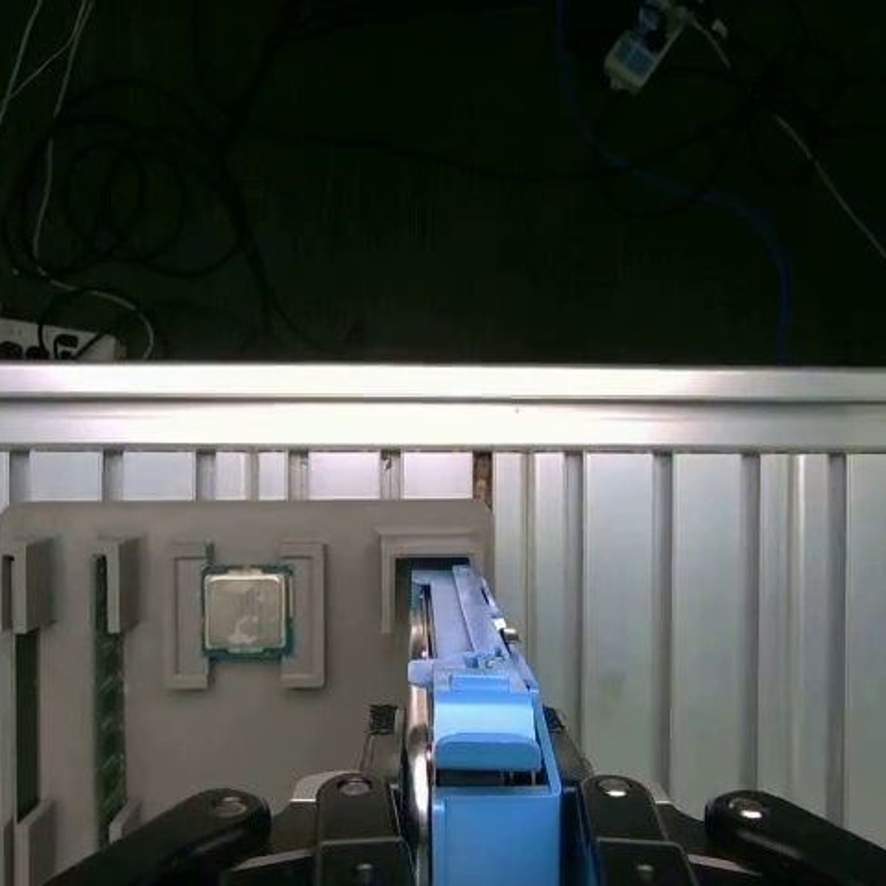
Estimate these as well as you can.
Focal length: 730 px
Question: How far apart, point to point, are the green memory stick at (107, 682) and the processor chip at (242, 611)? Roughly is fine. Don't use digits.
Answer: Six centimetres.

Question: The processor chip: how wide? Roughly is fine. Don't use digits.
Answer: Four centimetres.

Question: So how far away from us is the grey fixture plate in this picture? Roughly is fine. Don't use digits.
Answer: Thirty-one centimetres.

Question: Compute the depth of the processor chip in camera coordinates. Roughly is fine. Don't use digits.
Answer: Twenty-nine centimetres.

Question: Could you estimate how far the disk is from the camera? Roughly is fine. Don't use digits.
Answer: Thirteen centimetres.

